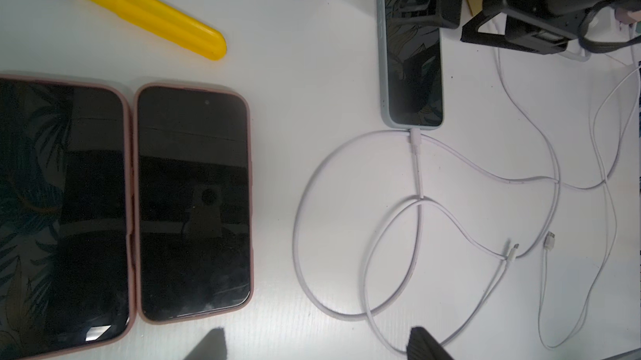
Give the lateral move that would center the gripper on the phone at (411, 100). Use m.
Answer:
0.097 meters right, approximately.
Looking at the gripper, is the yellow-handled screwdriver at (143, 10) off to its left or its right?
Answer:
Left.
Given the gripper's current pointing direction, how far ahead of the fingertips is the phone at (411, 100)? Use m.
Answer:
Around 0.210 meters to go.
How far above or below the gripper's pointing line does the yellow-handled screwdriver at (143, 10) sit in the in-hand camera? Use m.
Answer:
You need 0.108 meters up.
In the wrist-mounted camera's picture, how far above or below the tool's aim does the phone at (411, 100) appear? Use m.
Answer:
Go 0.044 meters up.
